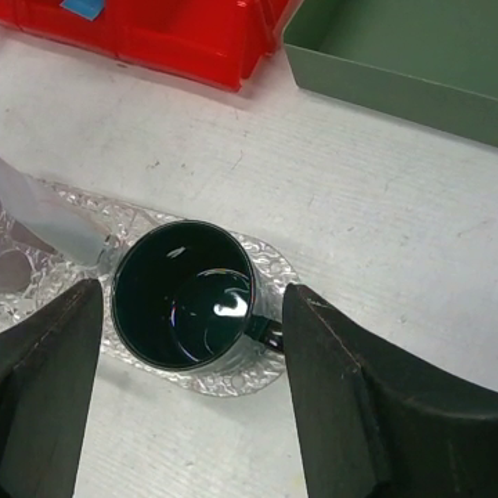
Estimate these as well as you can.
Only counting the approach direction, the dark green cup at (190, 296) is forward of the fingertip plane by 0.130 m.
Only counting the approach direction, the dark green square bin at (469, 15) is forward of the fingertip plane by 0.301 m.
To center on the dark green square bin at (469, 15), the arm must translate right.
